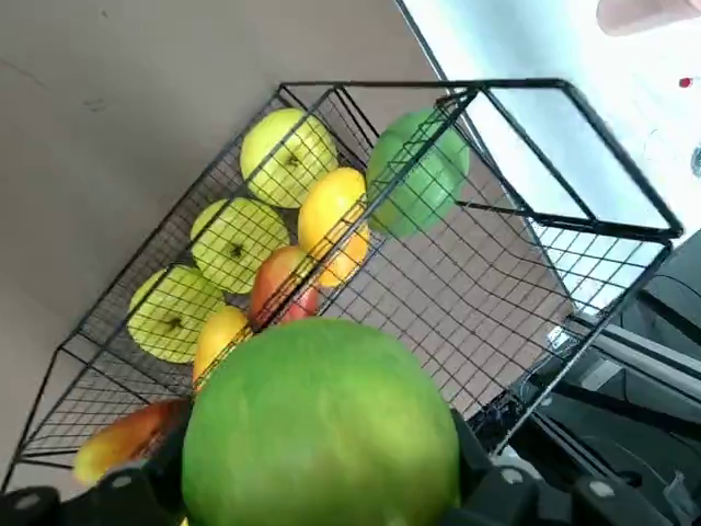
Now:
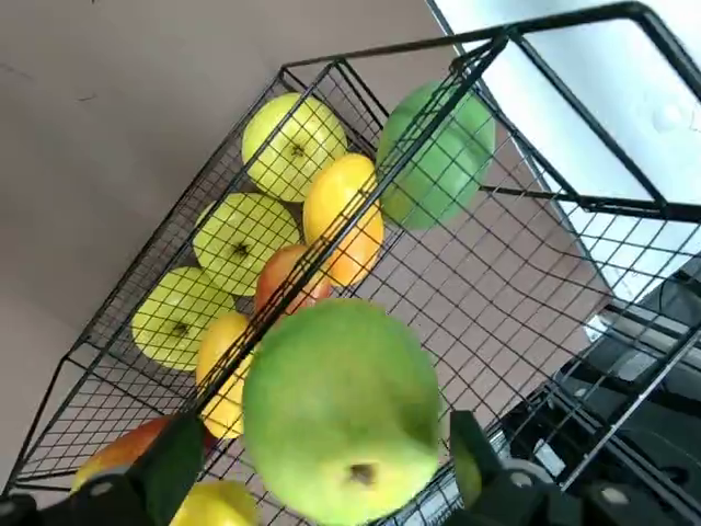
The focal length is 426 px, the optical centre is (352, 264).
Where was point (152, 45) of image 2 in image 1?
[159, 57]
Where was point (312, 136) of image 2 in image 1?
[310, 150]
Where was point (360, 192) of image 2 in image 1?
[356, 204]
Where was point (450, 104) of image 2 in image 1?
[434, 137]
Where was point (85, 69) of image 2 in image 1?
[94, 75]
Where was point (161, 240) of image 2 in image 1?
[158, 239]
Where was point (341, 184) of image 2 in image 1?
[336, 195]
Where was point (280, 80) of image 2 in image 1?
[277, 95]
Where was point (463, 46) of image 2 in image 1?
[445, 73]
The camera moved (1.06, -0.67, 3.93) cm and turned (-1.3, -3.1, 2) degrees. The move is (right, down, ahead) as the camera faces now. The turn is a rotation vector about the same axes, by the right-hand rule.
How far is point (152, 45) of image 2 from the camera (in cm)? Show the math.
Match in image 1: (159, 57)
Lens distortion: small
Corrected for the turn = (159, 57) rotated by (1.3, 3.1, -2) degrees = (177, 56)
Parallax in x = 177 − 152 = 25 px
Pixels from centre = 177 − 352 = -175 px
Depth = (focal length × move right − pixels from centre × move ahead) ÷ parallax = (426 × 1.06 − (-175) × 3.93) ÷ 25 = (451.56 − (-687.75)) ÷ 25 = 1139.31 ÷ 25 = 45.6 cm
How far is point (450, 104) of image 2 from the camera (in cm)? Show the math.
Match in image 1: (434, 137)
Lens distortion: small
Corrected for the turn = (434, 137) rotated by (1.3, 3.1, -2) degrees = (454, 122)
Parallax in y = 122 − 104 = 18 px
Pixels from centre = 122 − 264 = -142 px
Depth = (focal length × move down − pixels from centre × move ahead) ÷ parallax = (426 × (-0.67) − (-142) × 3.93) ÷ 18 = (-285.42 − (-558.06)) ÷ 18 = 272.64 ÷ 18 = 15.1 cm
